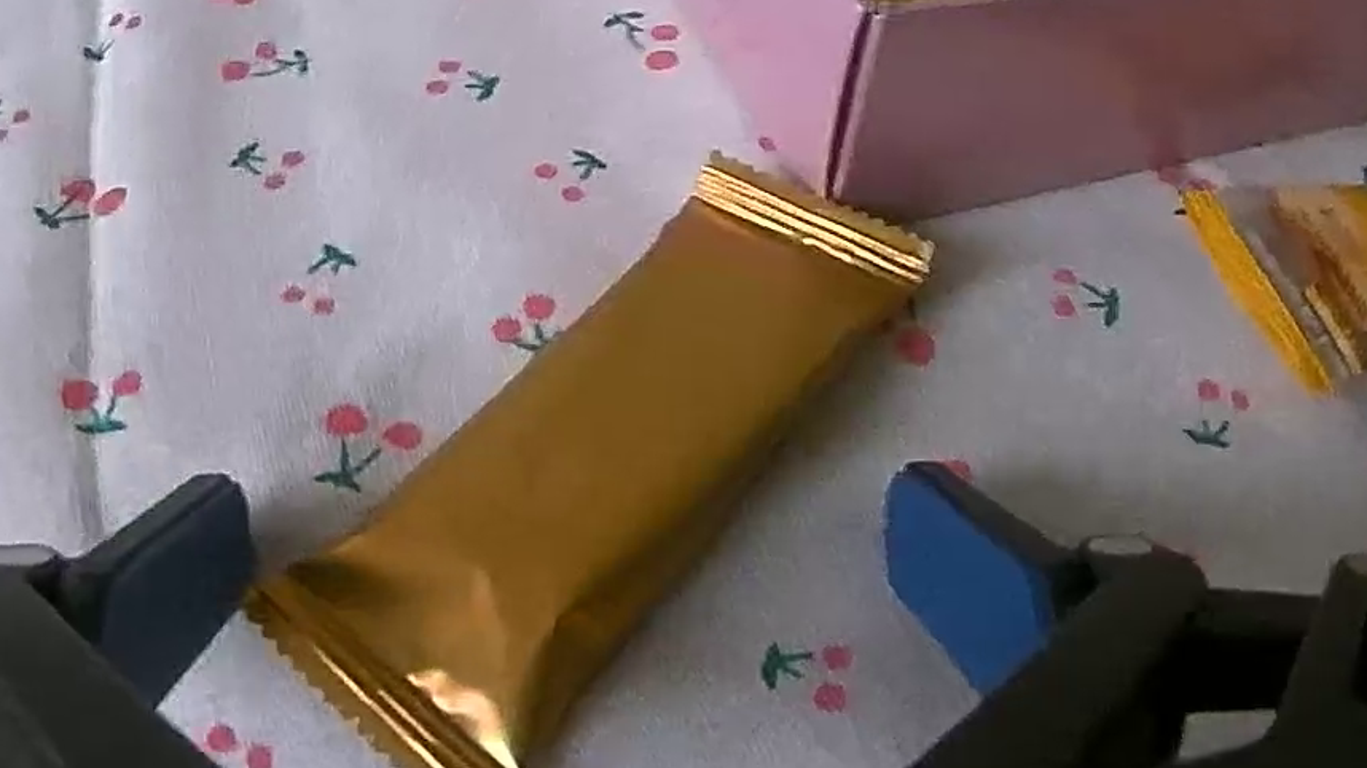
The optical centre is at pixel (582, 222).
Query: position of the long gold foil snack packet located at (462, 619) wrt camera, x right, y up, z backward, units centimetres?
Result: (-1.2, -4.9, -13.7)
